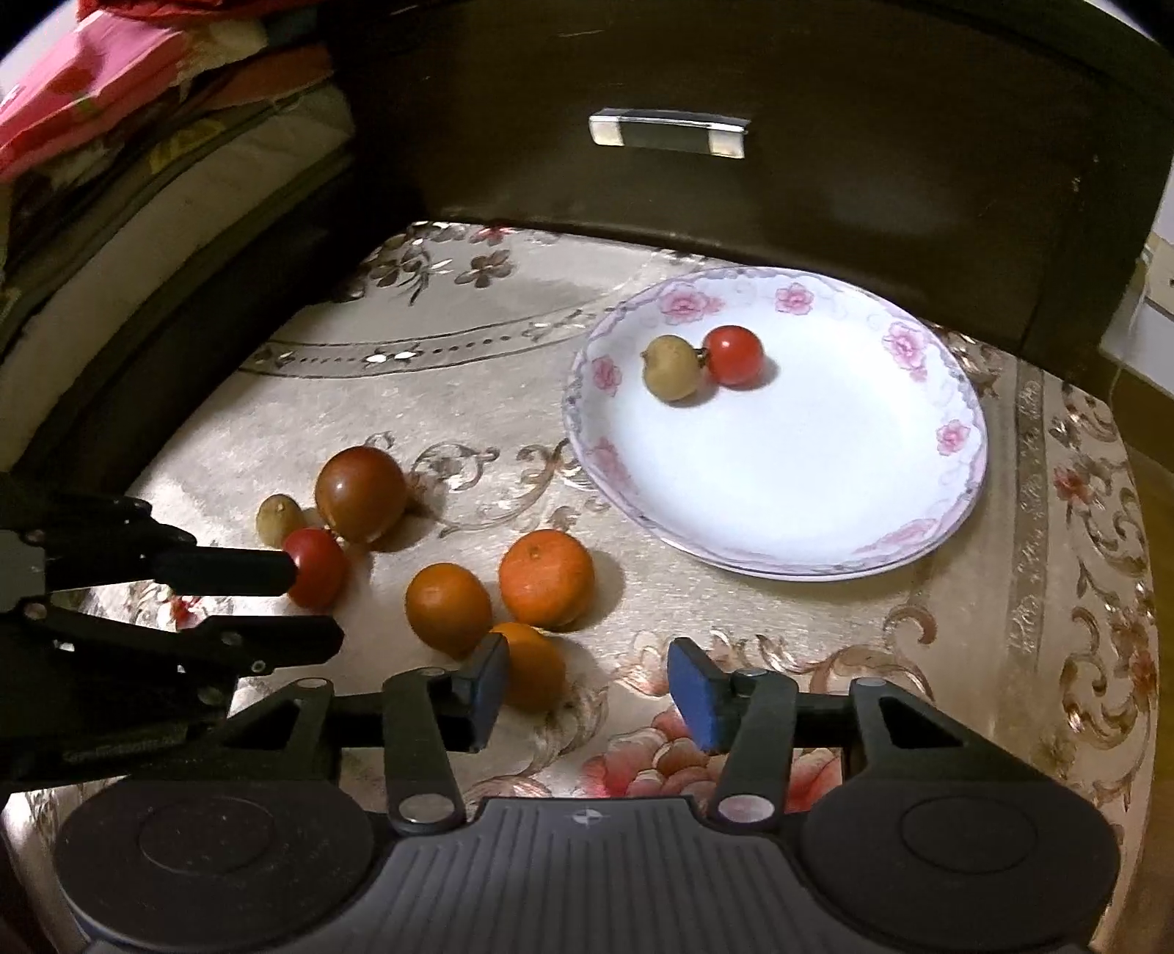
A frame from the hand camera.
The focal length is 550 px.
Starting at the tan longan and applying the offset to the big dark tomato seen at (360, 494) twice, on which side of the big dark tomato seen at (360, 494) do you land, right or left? Left
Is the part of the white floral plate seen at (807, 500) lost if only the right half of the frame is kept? No
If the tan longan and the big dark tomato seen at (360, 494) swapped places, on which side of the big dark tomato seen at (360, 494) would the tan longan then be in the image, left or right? Left
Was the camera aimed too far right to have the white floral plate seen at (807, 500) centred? No
